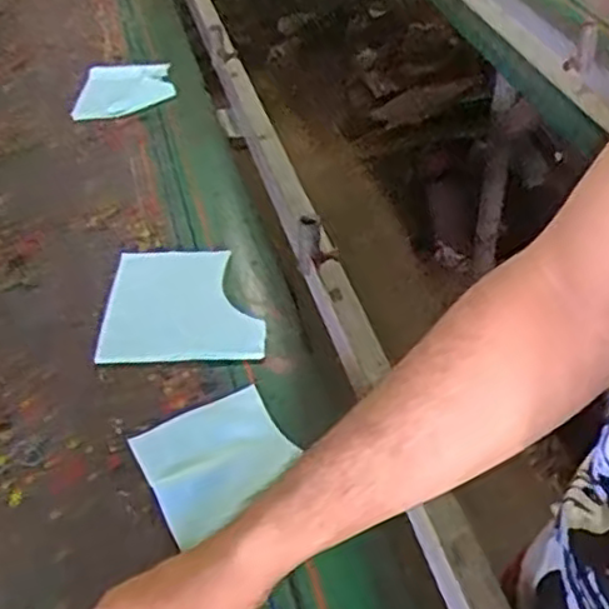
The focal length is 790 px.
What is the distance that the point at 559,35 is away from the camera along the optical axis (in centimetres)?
128.8

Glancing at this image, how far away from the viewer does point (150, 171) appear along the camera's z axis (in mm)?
981

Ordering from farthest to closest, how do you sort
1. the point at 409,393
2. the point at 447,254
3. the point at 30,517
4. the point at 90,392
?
the point at 447,254
the point at 90,392
the point at 30,517
the point at 409,393

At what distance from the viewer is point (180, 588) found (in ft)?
1.418

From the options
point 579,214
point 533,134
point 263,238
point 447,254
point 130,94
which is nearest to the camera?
point 579,214

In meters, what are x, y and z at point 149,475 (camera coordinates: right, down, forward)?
(-0.119, 0.131, 0.613)

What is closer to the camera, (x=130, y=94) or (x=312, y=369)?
(x=312, y=369)

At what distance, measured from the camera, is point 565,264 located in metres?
0.407

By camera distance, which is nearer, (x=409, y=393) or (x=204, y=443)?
(x=409, y=393)

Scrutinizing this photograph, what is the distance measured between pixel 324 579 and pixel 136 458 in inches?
7.69

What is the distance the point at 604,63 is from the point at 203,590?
0.866 m

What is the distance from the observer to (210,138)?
3.351ft

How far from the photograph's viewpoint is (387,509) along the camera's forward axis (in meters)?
0.458

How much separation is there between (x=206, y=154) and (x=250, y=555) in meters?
0.655

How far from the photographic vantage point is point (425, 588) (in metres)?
0.514

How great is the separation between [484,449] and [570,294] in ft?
0.336

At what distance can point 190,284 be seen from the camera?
767 millimetres

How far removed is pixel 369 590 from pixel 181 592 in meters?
0.135

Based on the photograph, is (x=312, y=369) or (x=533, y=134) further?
(x=533, y=134)

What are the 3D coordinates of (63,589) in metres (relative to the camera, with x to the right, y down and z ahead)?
(-0.167, 0.198, 0.557)

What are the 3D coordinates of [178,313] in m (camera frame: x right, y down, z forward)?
(-0.116, 0.008, 0.730)

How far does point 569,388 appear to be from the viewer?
43.5 cm

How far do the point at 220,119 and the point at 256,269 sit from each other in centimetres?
32.5
